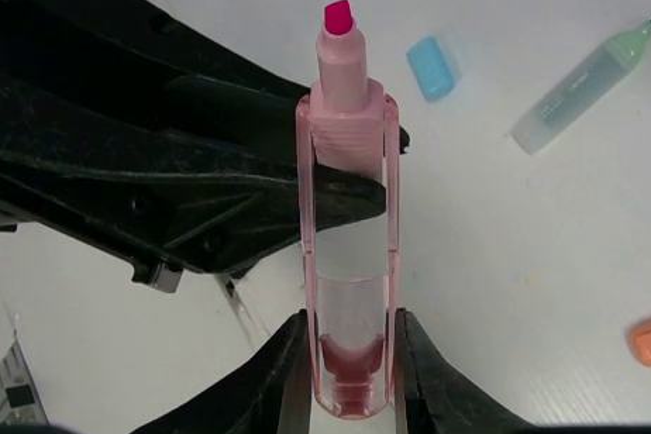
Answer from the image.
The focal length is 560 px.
I'm wondering whether the blue cap is less wide than 60 millimetres.
Yes.
Could you work out the distance between the mint marker at (x=586, y=89) and the blue cap at (x=429, y=65) in mm?
113 millimetres.
How long is the blue cap, measured along its longest visible side in mm?
45 millimetres.
